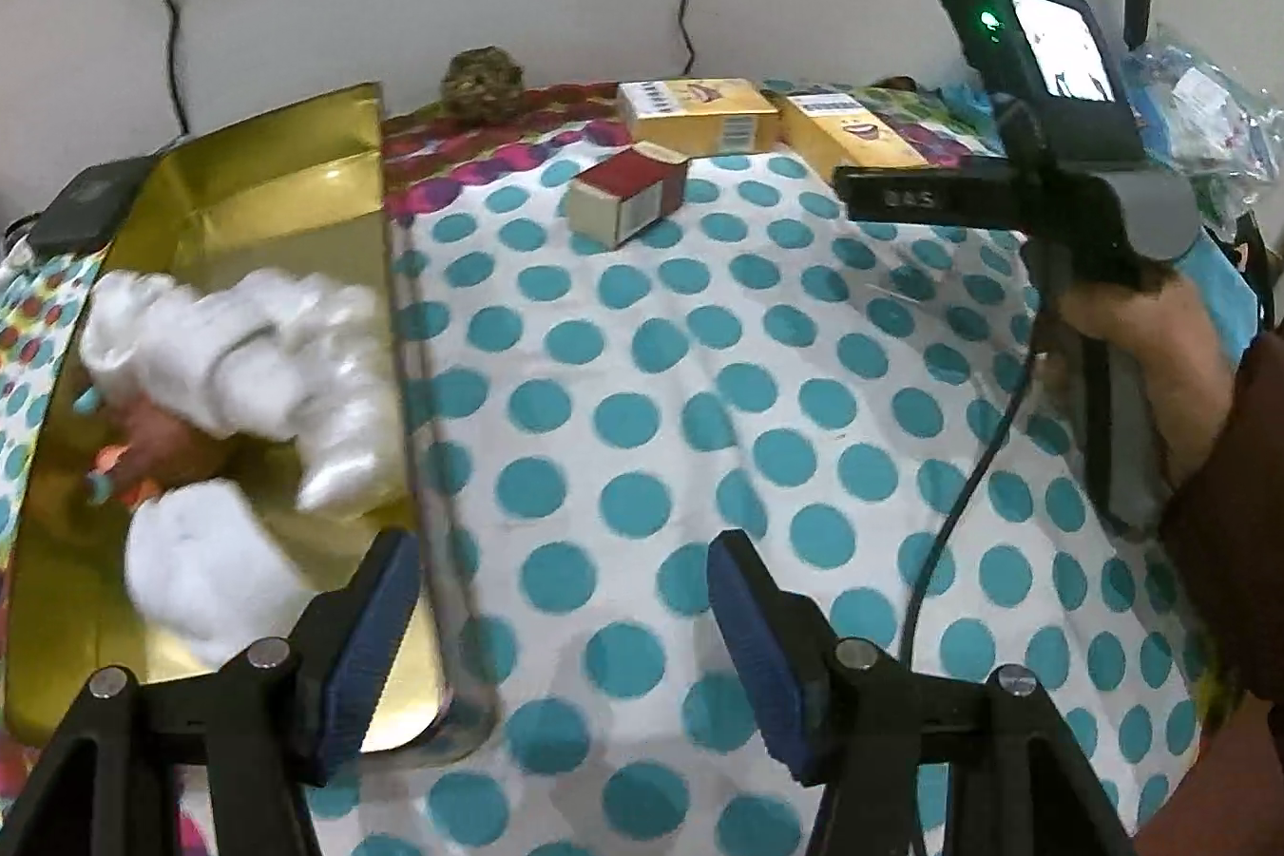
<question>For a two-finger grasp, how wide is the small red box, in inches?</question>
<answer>~1.5 inches</answer>
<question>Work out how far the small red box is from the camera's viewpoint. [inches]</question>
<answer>~9.5 inches</answer>
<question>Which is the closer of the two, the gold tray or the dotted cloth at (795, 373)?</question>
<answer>The dotted cloth</answer>
